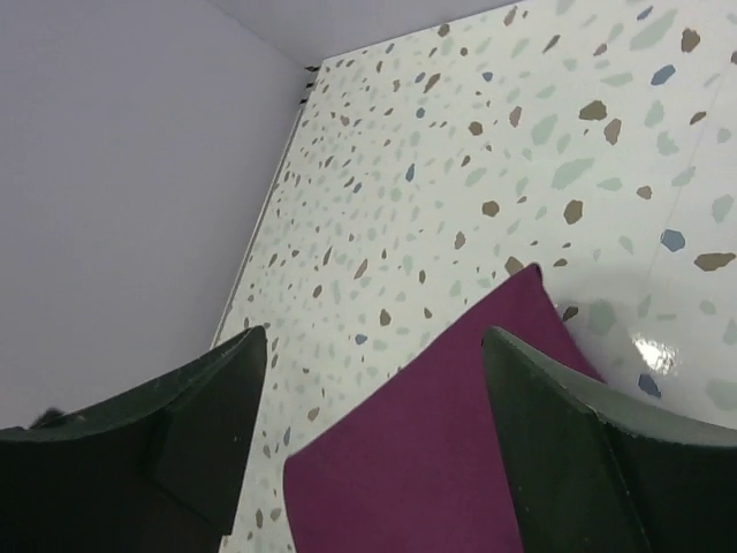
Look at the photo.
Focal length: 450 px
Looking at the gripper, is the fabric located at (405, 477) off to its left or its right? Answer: Right
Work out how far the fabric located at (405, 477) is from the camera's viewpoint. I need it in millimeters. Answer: 307 mm
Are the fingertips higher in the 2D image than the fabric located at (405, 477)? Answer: Yes
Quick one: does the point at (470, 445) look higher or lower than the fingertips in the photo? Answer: Lower
